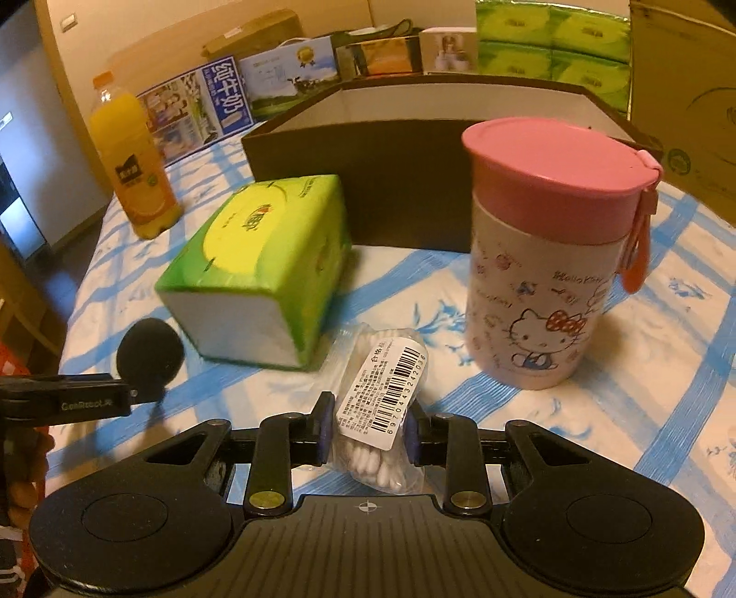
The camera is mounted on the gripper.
Input: Which has the larger depth value, the point at [130, 148] or the box at pixel [404, 184]?
Output: the point at [130, 148]
Input: Distance, the bottle at pixel [133, 160] to the box at pixel [404, 184] (m)?
Output: roughly 0.387 m
Input: Estimate the camera's range to the tissue pack at pixel [257, 272]. Answer in m.
Output: roughly 0.182 m
Input: How far is the pink-lidded cup at pixel [548, 257] located from the tissue pack at pixel [257, 272] (m)?
Output: roughly 0.146 m
Input: The pink-lidded cup at pixel [548, 257] is how far from the camera (m)?
Output: roughly 0.129 m
